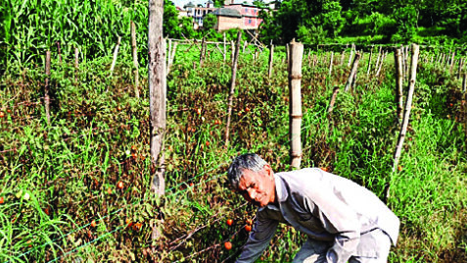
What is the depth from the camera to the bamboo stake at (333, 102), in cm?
500.0
